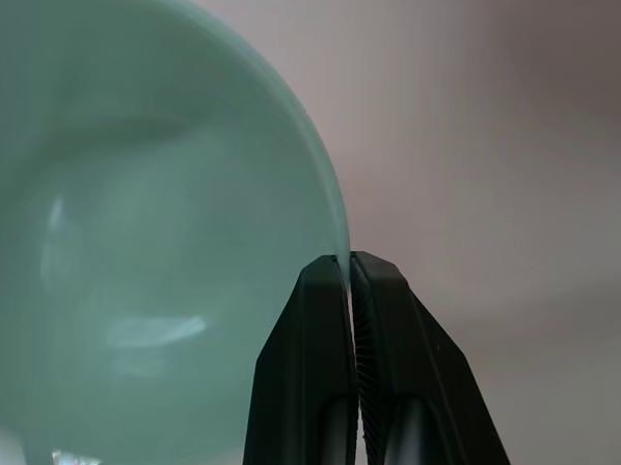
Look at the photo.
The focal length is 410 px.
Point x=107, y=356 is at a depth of 13 cm.
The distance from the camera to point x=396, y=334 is 7 cm.
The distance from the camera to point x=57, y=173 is 12 cm.
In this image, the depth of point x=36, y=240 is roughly 12 cm.
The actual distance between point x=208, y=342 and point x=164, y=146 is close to 6 cm.
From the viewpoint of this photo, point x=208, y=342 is 13 cm away.
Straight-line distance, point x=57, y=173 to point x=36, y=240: 2 cm.
